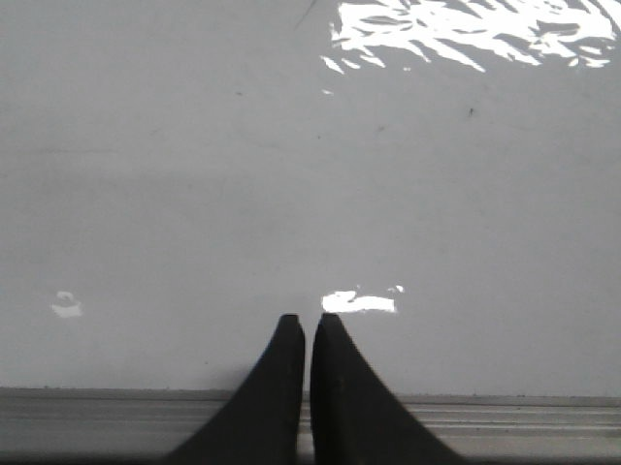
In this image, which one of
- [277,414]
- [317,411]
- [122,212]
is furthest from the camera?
[122,212]

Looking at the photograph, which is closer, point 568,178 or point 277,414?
point 277,414

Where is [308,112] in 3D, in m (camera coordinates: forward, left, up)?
(0.165, 0.001, 0.035)

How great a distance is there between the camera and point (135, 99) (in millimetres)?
163

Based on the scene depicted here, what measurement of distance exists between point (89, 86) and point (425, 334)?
0.140 metres

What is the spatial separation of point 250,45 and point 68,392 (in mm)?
129

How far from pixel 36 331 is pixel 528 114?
0.591ft

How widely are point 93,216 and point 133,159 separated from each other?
0.075 ft

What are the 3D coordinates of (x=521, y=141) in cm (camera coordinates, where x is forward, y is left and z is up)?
(16.7, -7.3, 2.5)

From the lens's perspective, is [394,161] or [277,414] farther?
[394,161]

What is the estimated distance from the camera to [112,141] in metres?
0.161

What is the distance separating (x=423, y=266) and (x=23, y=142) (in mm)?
140

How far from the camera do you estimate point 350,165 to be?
0.164m

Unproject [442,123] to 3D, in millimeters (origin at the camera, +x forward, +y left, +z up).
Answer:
(166, -46, 31)

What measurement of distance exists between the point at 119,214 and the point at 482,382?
0.438 feet

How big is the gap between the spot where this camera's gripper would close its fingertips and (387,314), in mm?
52

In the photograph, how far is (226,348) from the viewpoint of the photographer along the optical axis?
0.521ft

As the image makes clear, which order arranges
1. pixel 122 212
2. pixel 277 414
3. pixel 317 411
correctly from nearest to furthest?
pixel 277 414 → pixel 317 411 → pixel 122 212

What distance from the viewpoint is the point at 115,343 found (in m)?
0.157

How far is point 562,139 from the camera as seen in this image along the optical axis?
0.168m

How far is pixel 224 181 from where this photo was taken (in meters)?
0.162

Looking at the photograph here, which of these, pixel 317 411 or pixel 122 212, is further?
pixel 122 212

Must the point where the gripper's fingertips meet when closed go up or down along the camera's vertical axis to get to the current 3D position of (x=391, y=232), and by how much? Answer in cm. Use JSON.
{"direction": "up", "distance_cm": 2.7}

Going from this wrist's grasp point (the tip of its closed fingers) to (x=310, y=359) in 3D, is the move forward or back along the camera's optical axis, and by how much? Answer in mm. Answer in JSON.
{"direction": "forward", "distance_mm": 20}

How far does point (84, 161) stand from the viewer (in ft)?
0.527

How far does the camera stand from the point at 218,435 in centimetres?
6.6

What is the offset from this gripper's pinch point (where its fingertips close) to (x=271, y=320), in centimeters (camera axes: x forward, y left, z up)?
(4.4, 1.3, -0.3)
